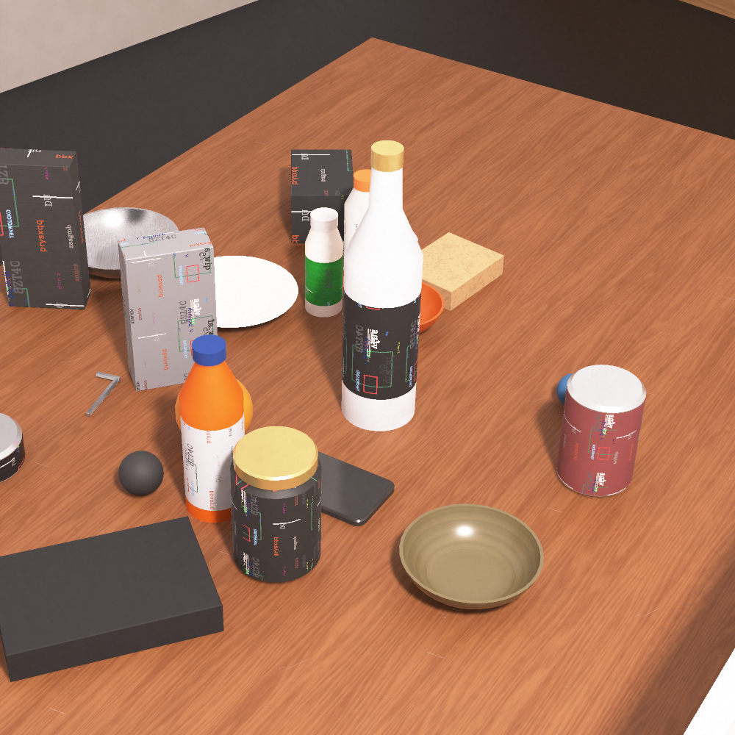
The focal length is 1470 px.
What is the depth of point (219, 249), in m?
1.771
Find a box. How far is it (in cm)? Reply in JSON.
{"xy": [42, 229], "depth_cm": 159.9}
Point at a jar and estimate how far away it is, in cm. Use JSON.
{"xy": [275, 504], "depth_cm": 125.4}
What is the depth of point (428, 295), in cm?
166.0
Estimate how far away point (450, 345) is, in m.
1.620
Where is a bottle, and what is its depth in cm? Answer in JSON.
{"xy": [323, 264], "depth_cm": 161.8}
